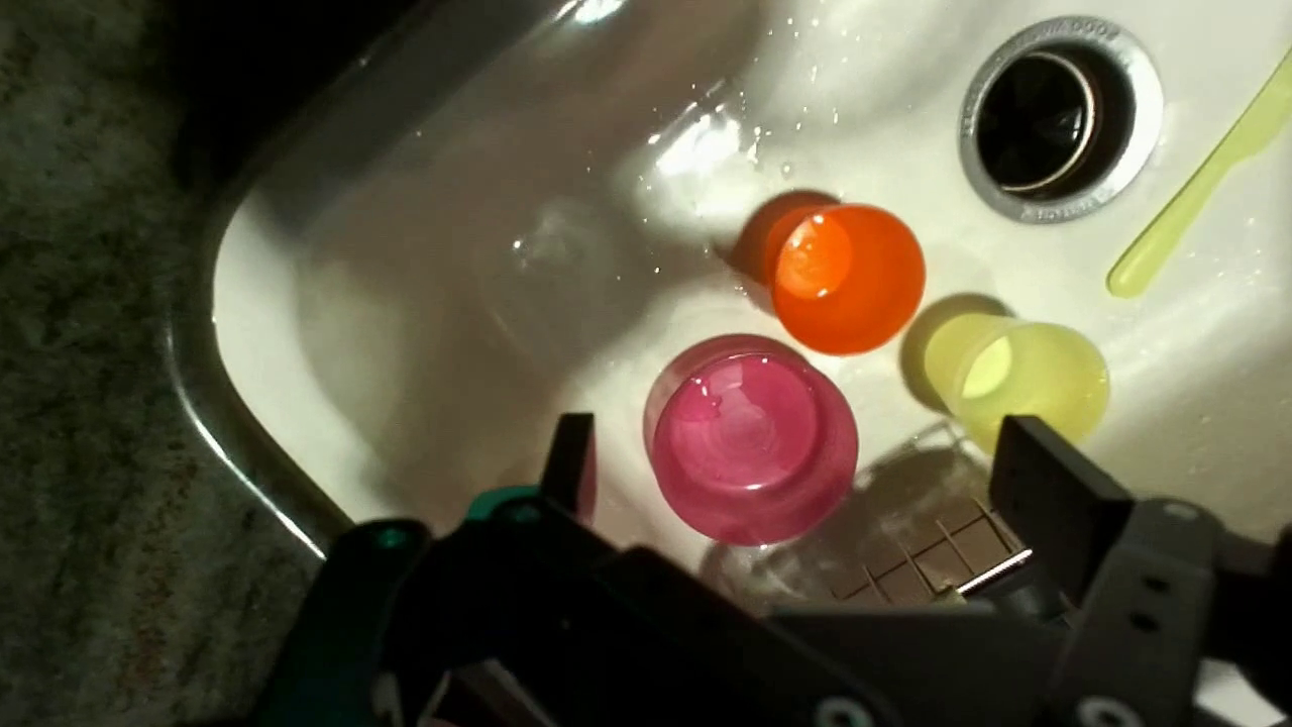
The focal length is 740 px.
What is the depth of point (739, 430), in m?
0.467
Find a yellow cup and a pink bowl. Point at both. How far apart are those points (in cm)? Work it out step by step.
Yellow cup: pixel (1019, 374), depth ~ 43.4 cm
Pink bowl: pixel (752, 443), depth ~ 46.9 cm
Gap in the image plane ~ 15.8 cm
Depth gap = 46.9 - 43.4 = 3.5 cm
Total distance = sqrt(gap in the image plane**2 + depth gap**2) = sqrt(15.8**2 + 3.5**2) = 16.2 cm
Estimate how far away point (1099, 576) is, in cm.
9.4
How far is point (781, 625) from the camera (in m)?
0.094
